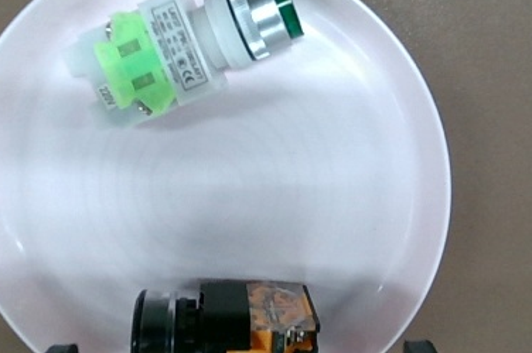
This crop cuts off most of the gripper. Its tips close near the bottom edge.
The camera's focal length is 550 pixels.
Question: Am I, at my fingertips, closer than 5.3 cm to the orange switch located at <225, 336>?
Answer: yes

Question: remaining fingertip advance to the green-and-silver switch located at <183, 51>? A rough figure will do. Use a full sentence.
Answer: Looking down the gripper's axis, the fingertips are behind the green-and-silver switch located at <183, 51> by 3 cm.

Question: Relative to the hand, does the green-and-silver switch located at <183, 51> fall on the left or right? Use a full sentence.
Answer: The lateral correction needed for the green-and-silver switch located at <183, 51> is to the left.

